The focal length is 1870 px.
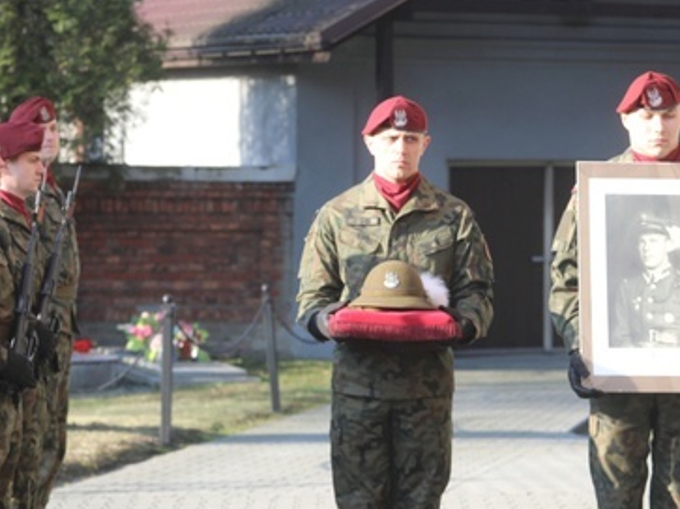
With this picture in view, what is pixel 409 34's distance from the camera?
2320 centimetres

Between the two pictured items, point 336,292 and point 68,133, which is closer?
point 336,292

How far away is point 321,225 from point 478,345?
15764mm

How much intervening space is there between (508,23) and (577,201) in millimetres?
16325

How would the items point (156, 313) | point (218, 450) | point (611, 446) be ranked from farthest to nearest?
point (156, 313)
point (218, 450)
point (611, 446)

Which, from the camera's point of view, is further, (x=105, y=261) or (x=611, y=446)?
(x=105, y=261)

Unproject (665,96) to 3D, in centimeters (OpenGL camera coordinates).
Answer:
(130, 63, -757)

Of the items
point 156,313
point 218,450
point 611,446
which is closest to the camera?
point 611,446

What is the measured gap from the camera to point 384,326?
23.6 ft

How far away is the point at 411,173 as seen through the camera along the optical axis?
7538 mm

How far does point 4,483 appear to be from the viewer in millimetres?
7537

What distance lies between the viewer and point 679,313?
7.54 meters

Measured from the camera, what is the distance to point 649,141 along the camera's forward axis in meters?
7.66

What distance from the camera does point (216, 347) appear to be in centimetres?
2210

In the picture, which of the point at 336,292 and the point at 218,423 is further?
the point at 218,423

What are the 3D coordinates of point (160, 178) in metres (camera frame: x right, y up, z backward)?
(-2.12, 0.90, -22.00)

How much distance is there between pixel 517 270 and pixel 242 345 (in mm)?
3780

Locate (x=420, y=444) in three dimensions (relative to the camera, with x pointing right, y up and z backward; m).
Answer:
(0.32, -0.75, -7.45)

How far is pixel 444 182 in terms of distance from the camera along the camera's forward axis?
76.9 feet

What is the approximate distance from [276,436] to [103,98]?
7.00m

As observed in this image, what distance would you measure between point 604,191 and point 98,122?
1390 cm

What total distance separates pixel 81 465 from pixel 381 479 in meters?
6.02

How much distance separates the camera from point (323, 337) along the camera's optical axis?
741 cm
